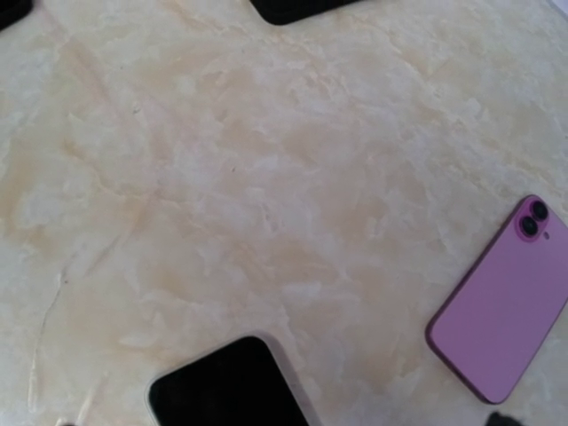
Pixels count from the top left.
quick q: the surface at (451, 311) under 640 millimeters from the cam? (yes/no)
Yes.
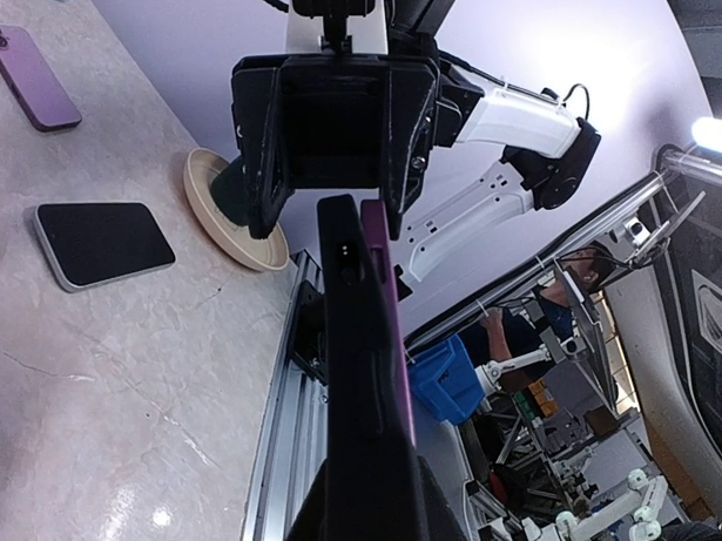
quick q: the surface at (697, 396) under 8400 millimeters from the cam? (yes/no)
Yes.
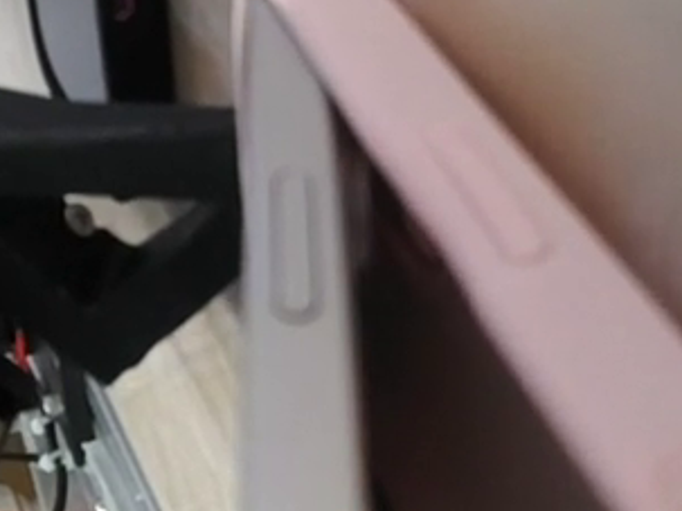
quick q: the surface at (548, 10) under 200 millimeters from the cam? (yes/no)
Yes.
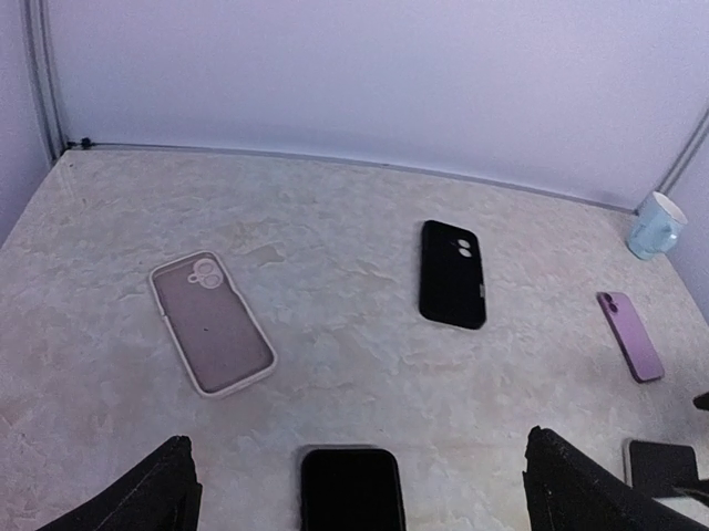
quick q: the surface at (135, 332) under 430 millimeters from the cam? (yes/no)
Yes.
